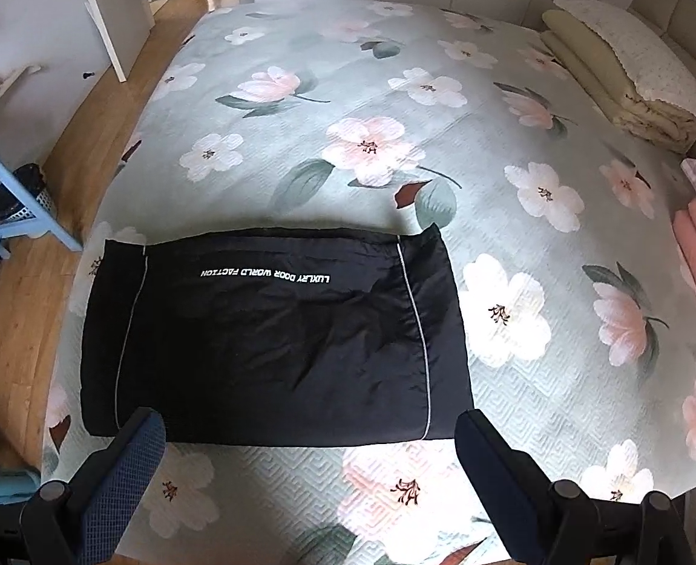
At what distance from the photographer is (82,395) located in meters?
0.417

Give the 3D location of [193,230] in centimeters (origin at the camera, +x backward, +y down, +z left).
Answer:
(-63.6, -10.0, 28.1)

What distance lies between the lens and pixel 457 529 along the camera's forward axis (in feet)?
1.443

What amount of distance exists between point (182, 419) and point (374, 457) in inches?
10.54

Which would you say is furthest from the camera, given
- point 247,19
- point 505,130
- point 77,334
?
point 247,19

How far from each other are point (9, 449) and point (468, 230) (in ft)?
5.347

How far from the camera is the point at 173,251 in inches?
20.56

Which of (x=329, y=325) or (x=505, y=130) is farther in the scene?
(x=505, y=130)

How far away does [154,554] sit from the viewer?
0.391 metres

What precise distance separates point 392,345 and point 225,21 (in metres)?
1.367

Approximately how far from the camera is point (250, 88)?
2.823ft

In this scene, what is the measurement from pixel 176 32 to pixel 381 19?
7.100ft

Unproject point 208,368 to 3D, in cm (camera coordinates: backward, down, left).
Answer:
(-42.9, 10.5, 17.2)

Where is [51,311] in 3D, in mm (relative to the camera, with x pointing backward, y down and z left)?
(-1116, 93, 1154)

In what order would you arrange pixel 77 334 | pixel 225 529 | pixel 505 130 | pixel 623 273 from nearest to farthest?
pixel 225 529
pixel 77 334
pixel 623 273
pixel 505 130

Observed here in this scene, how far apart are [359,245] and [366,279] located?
0.173 feet

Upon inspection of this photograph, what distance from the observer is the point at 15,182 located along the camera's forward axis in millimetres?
868

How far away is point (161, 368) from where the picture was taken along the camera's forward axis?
0.429 metres

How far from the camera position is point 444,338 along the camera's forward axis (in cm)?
48.2

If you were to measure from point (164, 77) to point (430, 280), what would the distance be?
100.3cm

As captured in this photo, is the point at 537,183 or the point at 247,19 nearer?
the point at 537,183

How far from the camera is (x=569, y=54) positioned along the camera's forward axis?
1125 millimetres

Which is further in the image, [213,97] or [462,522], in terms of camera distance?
[213,97]
